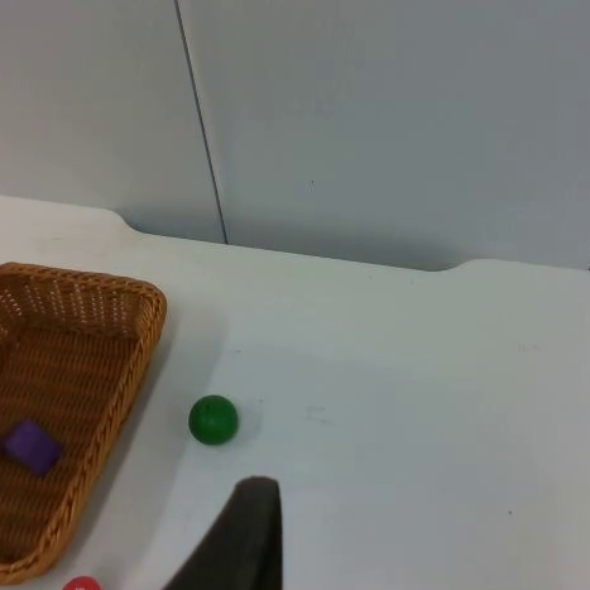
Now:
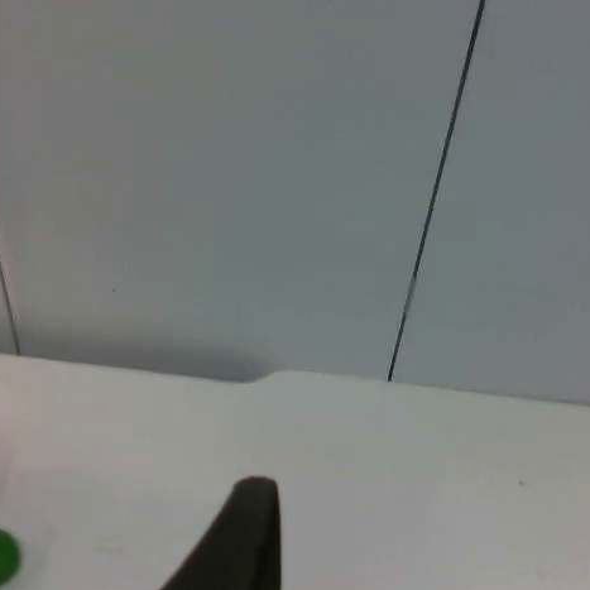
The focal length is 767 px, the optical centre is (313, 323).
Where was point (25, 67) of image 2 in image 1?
out of view
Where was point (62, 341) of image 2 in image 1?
[265, 229]
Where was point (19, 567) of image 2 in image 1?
[238, 429]
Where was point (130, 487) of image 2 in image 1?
[331, 365]
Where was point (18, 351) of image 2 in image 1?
[225, 240]
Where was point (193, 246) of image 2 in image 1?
[392, 132]
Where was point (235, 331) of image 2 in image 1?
[430, 219]
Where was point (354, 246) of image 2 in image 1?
[563, 127]
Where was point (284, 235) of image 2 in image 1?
[487, 117]
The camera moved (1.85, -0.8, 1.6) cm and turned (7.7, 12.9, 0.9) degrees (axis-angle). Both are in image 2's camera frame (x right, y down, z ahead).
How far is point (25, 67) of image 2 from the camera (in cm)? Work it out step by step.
In image 1: out of view, so can't triangulate
Estimated depth ≈ 61.4 cm
